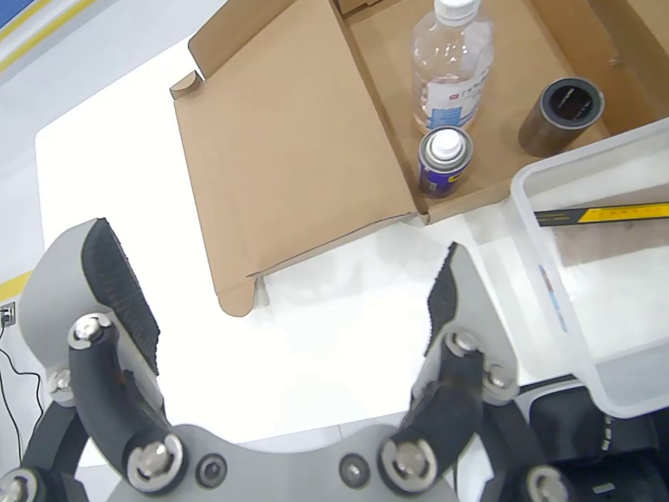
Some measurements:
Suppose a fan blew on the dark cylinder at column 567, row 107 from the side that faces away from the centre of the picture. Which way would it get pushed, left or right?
Left.
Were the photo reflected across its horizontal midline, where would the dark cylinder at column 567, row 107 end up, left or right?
Right.
